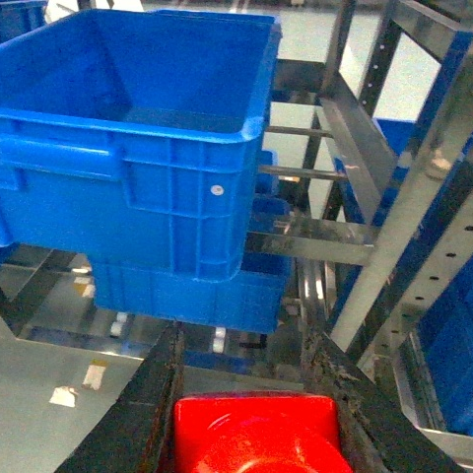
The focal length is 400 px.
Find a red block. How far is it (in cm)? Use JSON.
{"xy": [254, 433], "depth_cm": 6.9}
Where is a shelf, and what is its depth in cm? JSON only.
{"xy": [437, 188], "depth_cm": 42.8}
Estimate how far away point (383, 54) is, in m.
0.963
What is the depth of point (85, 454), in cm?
6.1
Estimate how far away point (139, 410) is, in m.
0.068
